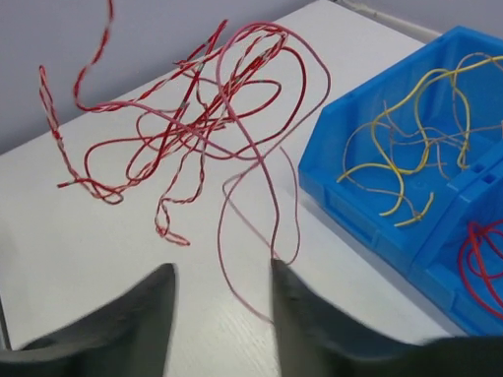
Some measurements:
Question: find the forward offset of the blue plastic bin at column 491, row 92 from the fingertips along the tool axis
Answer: 0.293 meters.

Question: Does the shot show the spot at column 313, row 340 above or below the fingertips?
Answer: Below.

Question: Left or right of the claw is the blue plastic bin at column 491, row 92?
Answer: Right.

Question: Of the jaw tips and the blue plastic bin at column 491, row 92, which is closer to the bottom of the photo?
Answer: The jaw tips.

